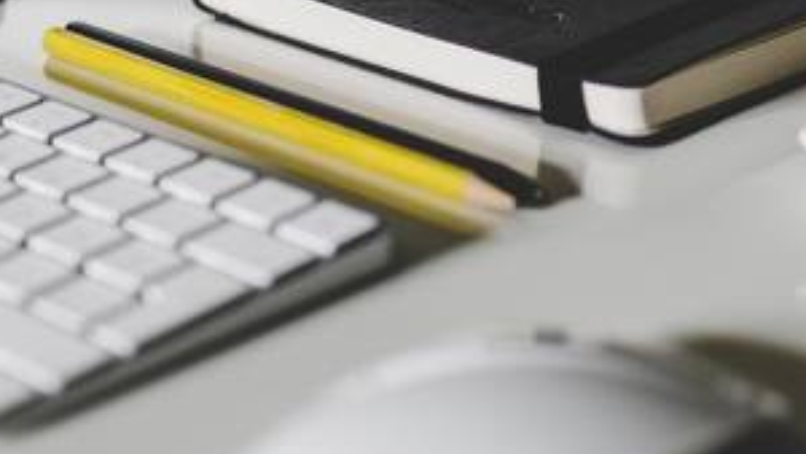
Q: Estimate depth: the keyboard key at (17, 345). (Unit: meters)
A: 0.679 meters
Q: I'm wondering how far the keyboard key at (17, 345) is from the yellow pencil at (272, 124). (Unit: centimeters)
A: 13.4 centimeters
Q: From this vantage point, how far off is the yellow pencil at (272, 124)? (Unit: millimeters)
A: 793 millimeters
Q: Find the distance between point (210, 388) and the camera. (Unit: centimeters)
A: 69.2 centimeters
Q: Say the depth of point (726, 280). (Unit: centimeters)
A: 73.0 centimeters
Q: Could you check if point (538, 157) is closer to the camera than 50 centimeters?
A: no
